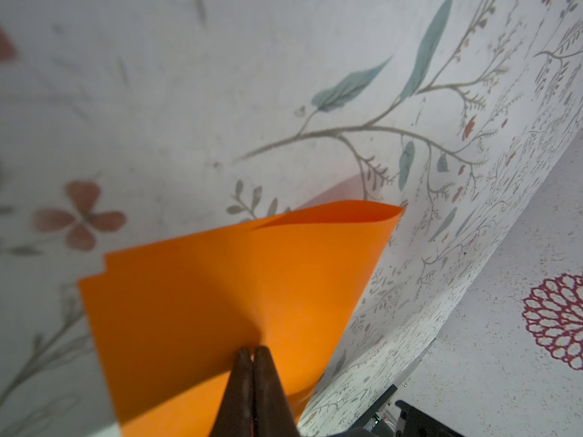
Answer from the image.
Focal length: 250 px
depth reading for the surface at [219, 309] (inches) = 2.8
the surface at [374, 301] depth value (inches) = 7.0
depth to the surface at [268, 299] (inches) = 3.3
